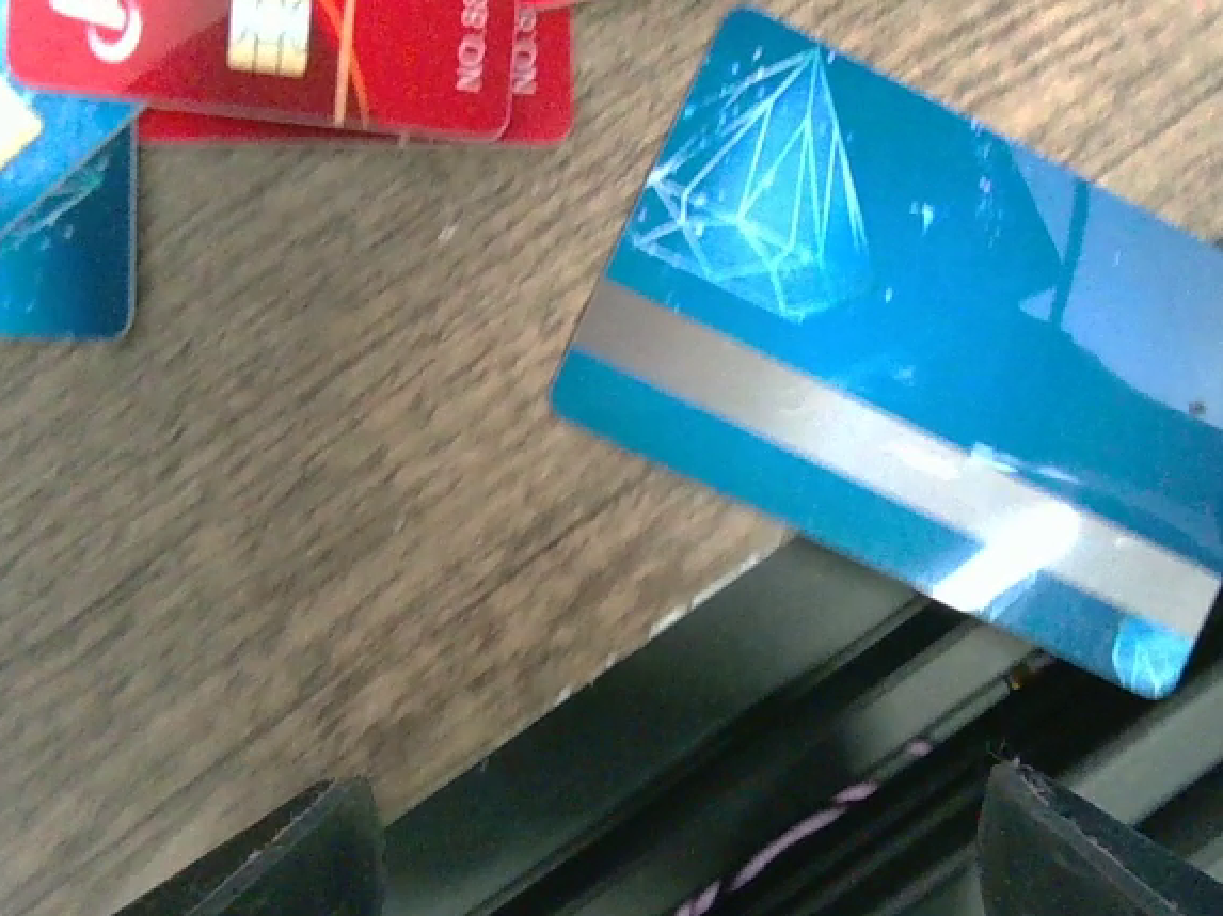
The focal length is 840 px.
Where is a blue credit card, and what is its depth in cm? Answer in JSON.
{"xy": [869, 319], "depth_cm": 10.1}
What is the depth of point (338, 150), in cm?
9.6
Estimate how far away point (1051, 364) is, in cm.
10.2
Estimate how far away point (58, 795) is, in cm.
9.7
